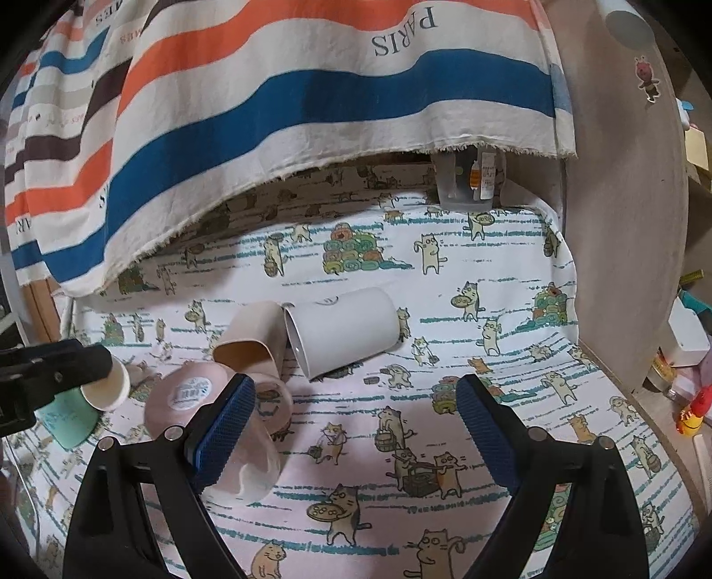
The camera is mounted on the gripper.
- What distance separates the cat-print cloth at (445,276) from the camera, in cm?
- about 33.6 cm
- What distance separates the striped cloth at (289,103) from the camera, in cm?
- about 21.0 cm
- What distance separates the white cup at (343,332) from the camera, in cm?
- about 27.2 cm
